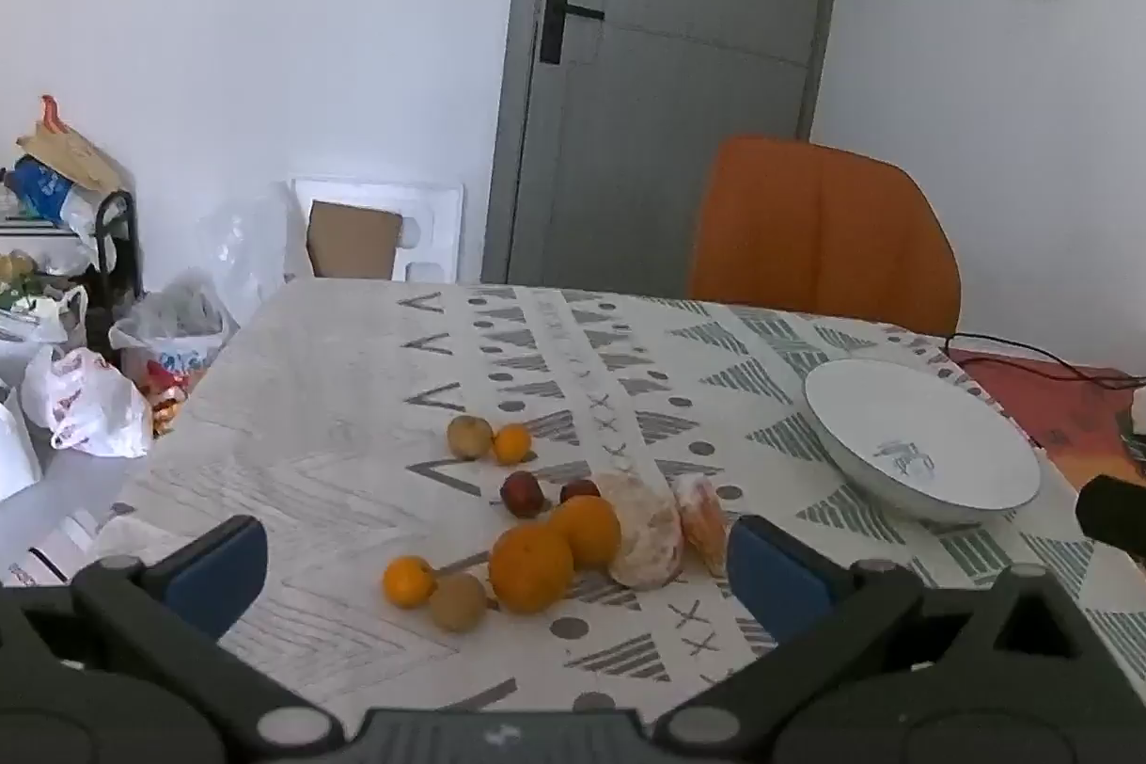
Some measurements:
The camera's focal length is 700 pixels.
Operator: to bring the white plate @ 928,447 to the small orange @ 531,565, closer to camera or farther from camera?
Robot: Closer
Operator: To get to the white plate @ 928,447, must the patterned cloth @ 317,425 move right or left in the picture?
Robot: Right
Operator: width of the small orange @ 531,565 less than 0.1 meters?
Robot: Yes
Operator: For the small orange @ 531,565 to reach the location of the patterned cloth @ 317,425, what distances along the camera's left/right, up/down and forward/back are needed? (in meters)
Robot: 0.13 meters left / 0.05 meters up / 0.13 meters forward
